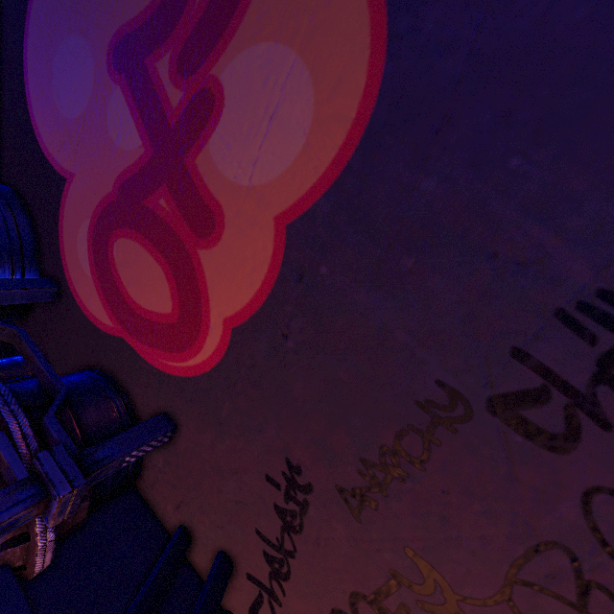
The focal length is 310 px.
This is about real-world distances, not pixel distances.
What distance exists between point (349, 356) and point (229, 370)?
102 cm

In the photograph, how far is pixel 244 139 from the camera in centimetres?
212

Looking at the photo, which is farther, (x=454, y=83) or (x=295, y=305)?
(x=295, y=305)

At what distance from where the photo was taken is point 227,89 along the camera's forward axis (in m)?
2.13

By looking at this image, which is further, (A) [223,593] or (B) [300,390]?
(A) [223,593]

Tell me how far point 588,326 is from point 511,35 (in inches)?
53.8

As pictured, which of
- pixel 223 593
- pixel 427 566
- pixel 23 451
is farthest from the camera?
pixel 223 593

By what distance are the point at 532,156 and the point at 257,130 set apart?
1.59 metres

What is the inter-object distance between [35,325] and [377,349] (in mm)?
4280

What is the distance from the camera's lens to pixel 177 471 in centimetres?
285

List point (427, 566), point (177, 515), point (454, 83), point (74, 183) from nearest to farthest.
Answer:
point (454, 83), point (427, 566), point (177, 515), point (74, 183)

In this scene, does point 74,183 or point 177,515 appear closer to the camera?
point 177,515

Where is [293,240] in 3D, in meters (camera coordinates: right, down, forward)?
(-0.09, -0.44, 2.03)

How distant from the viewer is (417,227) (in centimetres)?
167

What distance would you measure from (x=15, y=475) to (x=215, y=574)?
1.66 meters

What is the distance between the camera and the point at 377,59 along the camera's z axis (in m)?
1.67

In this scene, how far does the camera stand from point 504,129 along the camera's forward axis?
1.44m

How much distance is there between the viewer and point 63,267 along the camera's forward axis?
11.1 ft

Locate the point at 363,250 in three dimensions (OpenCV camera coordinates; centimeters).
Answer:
(33, -33, 182)

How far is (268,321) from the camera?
7.18 ft

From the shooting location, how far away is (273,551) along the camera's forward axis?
2404 millimetres

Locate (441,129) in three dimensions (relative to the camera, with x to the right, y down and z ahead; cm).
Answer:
(69, -90, 156)

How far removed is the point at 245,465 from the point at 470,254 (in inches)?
87.0
